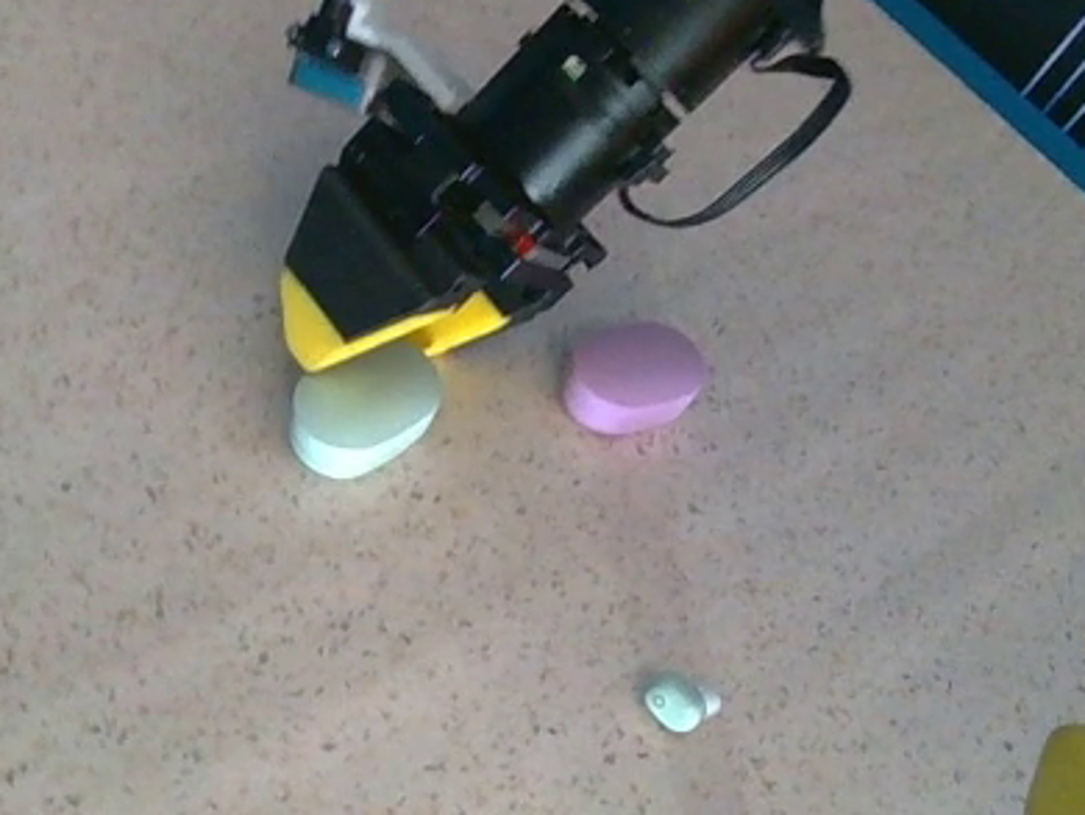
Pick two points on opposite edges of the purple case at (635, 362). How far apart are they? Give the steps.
Real size: about 4.5 cm
Edge pixels: (635, 324), (635, 432)
Size in the image = 432 - 324 = 108 px
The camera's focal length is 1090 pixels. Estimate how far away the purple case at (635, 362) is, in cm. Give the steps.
Depth = focal length * real size / size in the image = 1090 * 4.5 / 108 = 45.4 cm
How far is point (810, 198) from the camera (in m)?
0.571
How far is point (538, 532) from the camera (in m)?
0.403
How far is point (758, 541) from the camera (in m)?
0.427
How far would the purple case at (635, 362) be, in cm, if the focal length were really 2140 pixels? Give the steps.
Depth = focal length * real size / size in the image = 2140 * 4.5 / 108 = 89.2 cm
